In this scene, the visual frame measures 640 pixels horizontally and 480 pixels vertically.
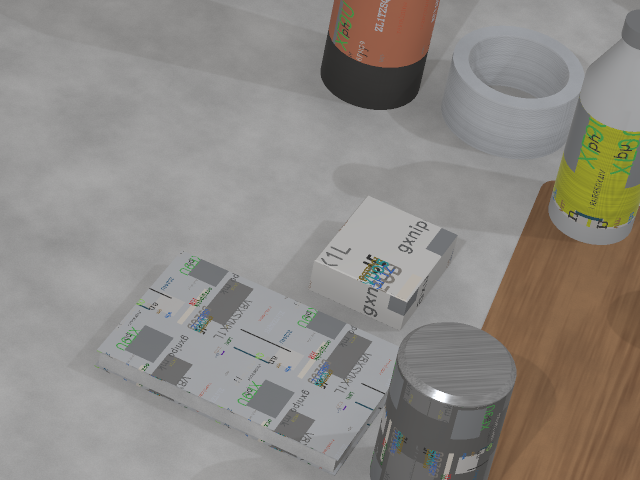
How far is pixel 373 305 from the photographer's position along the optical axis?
1.839 meters

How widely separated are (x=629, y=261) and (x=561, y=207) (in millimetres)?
62

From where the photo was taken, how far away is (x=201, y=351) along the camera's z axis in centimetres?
177.4

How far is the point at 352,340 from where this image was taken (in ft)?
5.922

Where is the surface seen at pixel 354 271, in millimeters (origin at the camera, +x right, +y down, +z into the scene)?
(23, 21, 1838)

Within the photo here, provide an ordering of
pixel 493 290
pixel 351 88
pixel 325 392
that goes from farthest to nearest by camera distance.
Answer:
pixel 351 88
pixel 493 290
pixel 325 392

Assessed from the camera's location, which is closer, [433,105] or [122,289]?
[122,289]

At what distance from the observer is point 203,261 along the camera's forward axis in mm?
1841

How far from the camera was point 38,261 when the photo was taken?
1837 mm

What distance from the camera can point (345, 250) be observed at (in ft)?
6.079

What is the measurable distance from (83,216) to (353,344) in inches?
8.58

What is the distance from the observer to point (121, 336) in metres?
1.773

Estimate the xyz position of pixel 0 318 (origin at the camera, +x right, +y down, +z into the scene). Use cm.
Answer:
(-21.0, 5.2, 178.9)

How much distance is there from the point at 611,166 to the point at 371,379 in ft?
0.819

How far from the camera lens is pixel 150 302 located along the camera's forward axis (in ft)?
5.911

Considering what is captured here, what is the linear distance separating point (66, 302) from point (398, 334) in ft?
0.736

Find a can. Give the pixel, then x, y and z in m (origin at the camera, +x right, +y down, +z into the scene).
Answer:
(444, 405), at (0.075, 0.100, 1.640)

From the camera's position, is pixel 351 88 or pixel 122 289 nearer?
pixel 122 289
